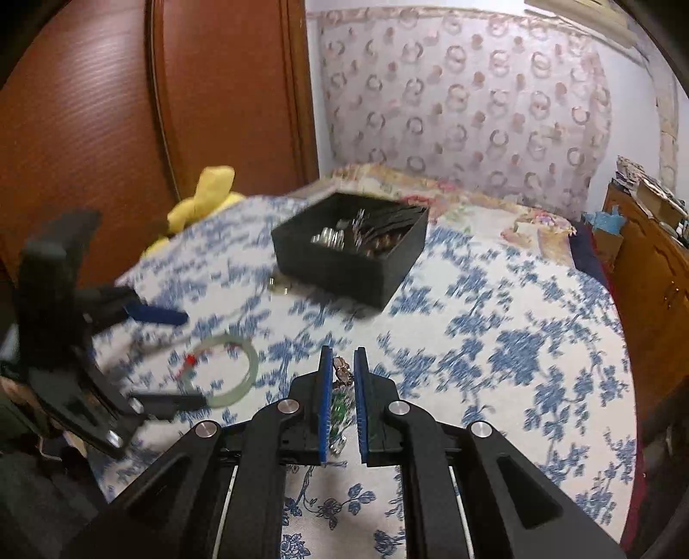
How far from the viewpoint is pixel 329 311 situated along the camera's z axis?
0.249m

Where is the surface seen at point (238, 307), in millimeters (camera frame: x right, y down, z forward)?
(-108, 18, 261)

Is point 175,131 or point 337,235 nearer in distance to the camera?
point 337,235

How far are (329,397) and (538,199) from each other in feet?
7.185

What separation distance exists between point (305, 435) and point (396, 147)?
222.2 centimetres

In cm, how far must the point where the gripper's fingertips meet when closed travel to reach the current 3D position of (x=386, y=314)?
11.9

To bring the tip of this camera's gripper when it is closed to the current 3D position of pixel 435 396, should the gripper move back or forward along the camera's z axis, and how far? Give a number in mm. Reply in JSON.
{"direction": "forward", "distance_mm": 45}

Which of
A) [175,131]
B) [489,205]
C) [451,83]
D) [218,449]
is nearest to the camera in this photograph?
[218,449]

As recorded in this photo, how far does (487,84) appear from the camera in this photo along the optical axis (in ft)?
4.023

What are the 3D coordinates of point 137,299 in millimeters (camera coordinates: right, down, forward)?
(-183, 8, 185)

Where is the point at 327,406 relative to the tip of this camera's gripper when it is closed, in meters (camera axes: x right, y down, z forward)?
(-0.006, 0.003, -0.046)

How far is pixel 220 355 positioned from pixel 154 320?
0.071 metres

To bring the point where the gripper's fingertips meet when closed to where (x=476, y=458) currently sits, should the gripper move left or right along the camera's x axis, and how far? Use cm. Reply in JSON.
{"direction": "right", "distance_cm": 3.6}

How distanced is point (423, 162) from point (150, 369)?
215.5 cm

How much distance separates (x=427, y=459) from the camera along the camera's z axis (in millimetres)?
56

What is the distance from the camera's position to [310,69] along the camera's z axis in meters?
1.662

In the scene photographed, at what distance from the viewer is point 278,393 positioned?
186 mm

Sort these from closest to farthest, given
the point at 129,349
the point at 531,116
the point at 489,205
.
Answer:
the point at 129,349
the point at 489,205
the point at 531,116

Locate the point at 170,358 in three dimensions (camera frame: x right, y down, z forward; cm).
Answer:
(-16.6, 6.6, 21.1)

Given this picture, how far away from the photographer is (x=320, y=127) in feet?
6.619

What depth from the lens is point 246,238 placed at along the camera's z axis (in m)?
0.379

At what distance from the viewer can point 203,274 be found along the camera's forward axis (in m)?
0.314

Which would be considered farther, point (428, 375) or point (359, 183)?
point (359, 183)

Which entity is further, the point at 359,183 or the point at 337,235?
the point at 359,183

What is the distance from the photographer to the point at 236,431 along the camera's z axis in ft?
0.234

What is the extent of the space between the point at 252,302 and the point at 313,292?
66mm

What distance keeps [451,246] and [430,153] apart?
1857 millimetres
